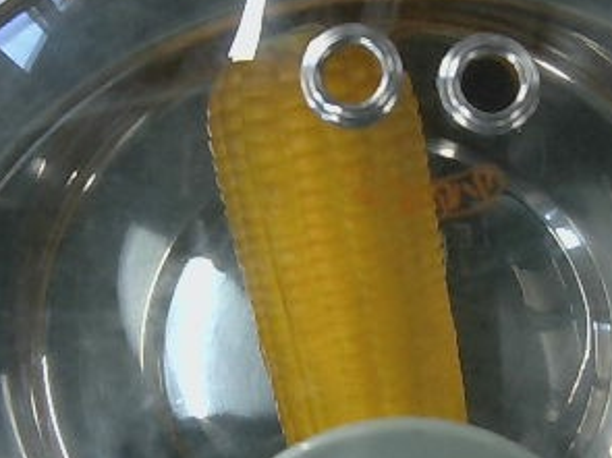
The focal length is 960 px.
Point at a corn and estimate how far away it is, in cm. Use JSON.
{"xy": [328, 204], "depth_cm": 21.1}
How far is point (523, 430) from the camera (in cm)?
28.7
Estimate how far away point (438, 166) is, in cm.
25.8
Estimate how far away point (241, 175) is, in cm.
21.5
